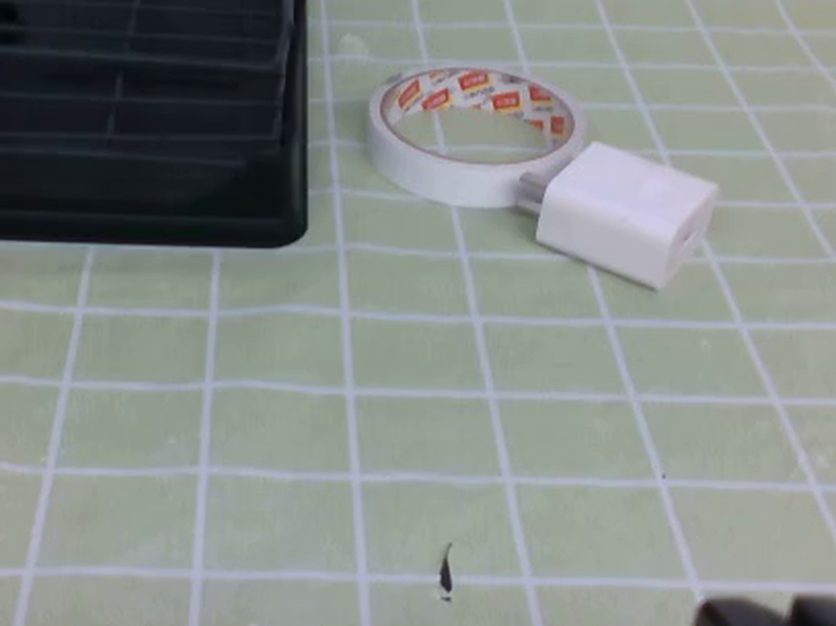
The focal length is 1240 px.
the white block camera range - 48.0 centimetres.
the white block span across - 6.3 centimetres.
